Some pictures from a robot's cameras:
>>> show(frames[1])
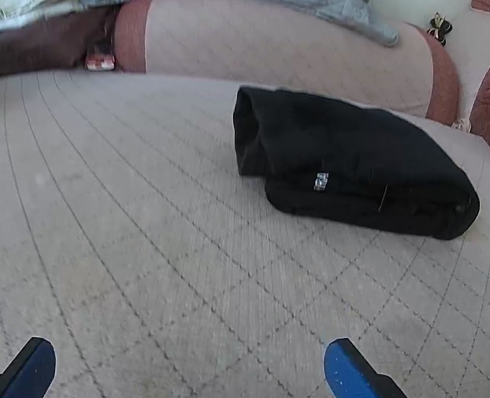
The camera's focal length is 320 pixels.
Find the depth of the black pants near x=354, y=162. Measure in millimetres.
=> 241
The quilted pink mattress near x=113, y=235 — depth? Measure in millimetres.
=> 199
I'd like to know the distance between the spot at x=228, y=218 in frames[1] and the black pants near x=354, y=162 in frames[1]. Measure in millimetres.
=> 108
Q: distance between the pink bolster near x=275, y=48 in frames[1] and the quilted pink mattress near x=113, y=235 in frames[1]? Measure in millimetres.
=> 544
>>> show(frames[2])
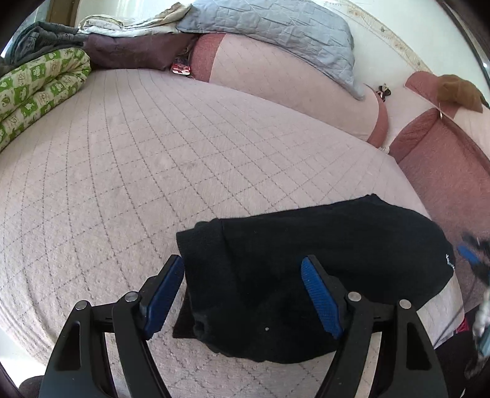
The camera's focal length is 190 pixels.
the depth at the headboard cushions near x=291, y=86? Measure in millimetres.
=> 538
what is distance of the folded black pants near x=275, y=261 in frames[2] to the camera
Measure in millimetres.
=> 158
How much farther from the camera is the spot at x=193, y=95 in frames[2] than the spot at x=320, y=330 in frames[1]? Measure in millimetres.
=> 232
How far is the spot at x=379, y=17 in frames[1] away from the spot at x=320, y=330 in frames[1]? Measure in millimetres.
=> 651
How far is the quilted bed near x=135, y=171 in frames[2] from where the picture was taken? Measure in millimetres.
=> 194
